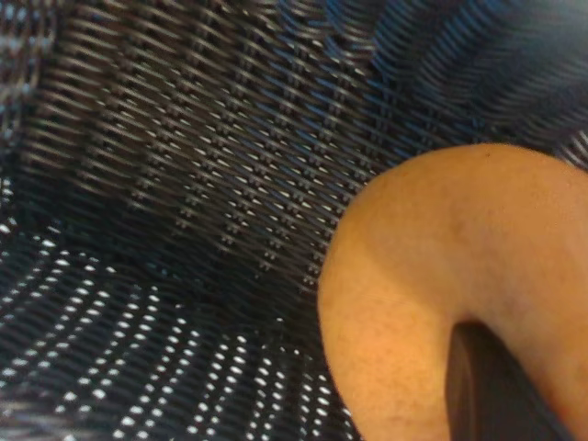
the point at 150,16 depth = 10.1 inches
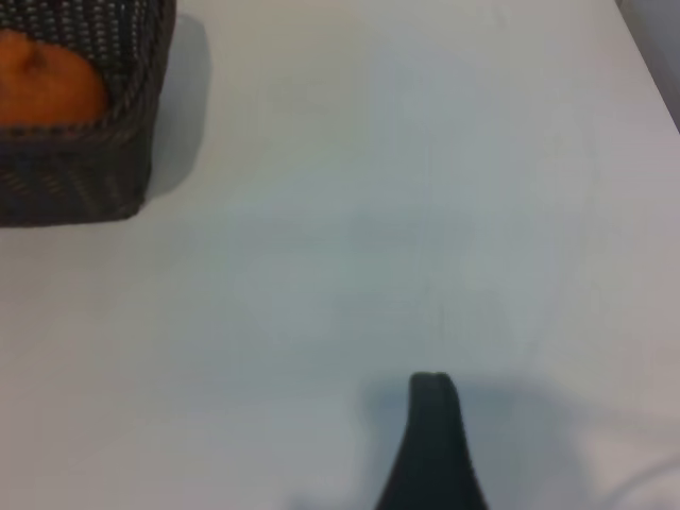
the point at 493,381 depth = 13.9 inches
